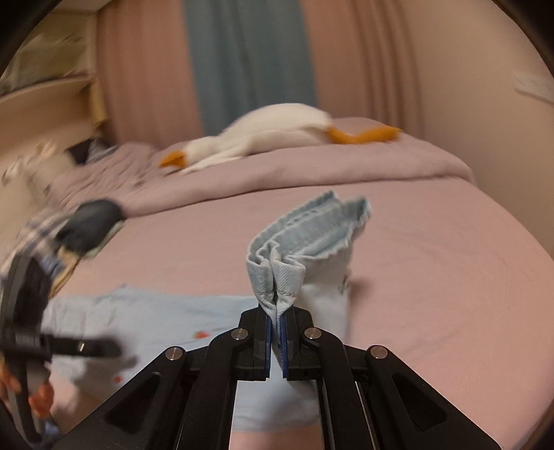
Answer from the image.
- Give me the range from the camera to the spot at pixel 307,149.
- Roughly 64.5 centimeters.
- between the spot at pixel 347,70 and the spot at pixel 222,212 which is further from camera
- The spot at pixel 347,70, it's more distant.
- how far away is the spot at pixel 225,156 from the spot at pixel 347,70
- They're about 102.9 centimeters apart.
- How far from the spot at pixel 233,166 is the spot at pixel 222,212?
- Close to 17.6 centimeters.
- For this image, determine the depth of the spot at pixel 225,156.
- Depth: 68.9 centimeters.
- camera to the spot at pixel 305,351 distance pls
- 7.7 centimeters from the camera.
